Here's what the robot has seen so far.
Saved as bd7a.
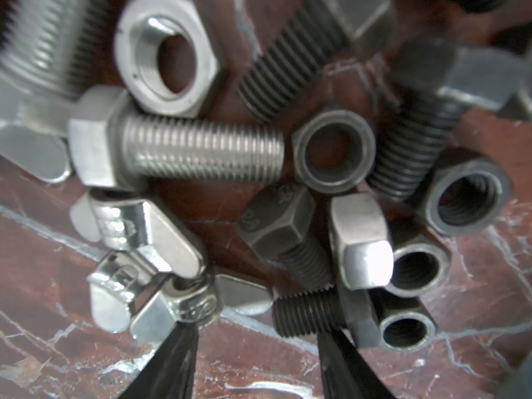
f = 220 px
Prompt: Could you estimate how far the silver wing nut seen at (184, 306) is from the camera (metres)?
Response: 0.078 meters

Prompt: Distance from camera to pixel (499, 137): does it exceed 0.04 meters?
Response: yes

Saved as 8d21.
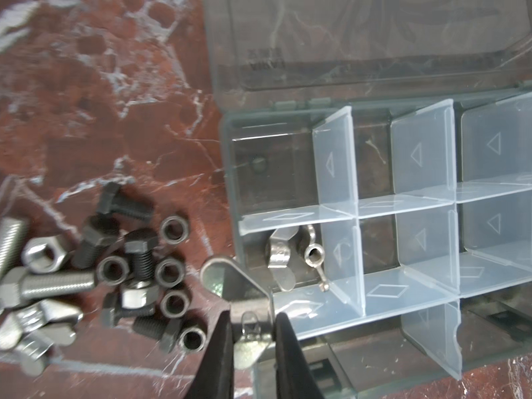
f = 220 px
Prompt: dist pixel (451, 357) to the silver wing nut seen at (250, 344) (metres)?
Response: 0.177 meters

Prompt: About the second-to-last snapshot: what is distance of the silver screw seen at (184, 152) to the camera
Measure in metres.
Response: 0.056 meters

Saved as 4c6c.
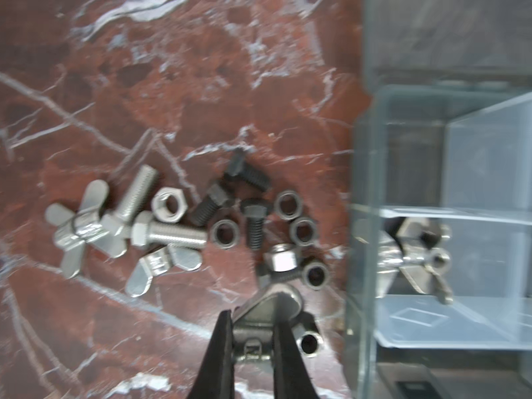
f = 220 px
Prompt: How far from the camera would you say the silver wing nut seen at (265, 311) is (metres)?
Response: 0.094 meters

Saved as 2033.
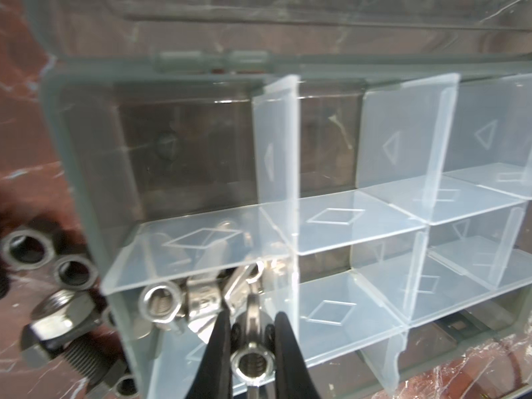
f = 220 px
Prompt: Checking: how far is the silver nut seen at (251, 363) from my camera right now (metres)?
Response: 0.078 meters

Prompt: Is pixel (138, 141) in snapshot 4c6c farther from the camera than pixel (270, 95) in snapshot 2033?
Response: yes

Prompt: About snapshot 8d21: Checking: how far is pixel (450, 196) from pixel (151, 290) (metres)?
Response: 0.218 meters

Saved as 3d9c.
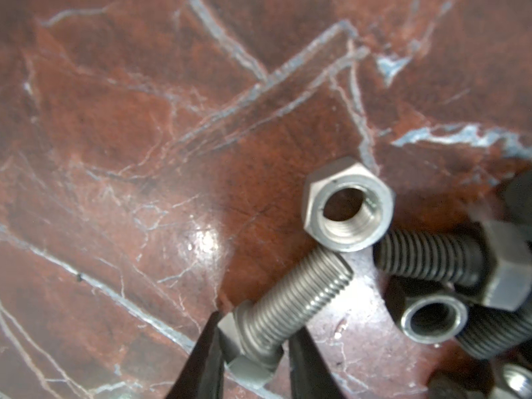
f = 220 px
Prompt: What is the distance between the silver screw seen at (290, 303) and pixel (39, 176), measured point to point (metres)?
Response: 0.098 meters

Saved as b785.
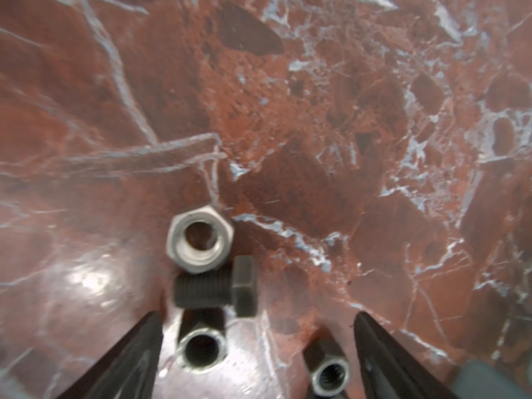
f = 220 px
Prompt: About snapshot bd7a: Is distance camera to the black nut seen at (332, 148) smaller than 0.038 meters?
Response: no

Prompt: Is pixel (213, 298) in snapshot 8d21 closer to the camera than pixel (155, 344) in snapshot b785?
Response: no

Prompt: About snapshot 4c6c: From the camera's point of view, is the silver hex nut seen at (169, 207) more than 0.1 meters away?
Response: yes

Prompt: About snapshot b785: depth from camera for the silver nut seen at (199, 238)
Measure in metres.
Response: 0.098 meters

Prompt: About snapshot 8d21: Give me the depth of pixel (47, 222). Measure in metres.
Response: 0.160 meters

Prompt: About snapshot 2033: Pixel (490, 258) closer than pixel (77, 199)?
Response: no

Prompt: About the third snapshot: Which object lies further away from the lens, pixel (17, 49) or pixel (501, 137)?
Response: pixel (17, 49)

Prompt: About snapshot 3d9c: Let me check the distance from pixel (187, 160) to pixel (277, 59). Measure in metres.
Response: 0.040 meters

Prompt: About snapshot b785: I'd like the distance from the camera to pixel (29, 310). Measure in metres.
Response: 0.088 meters

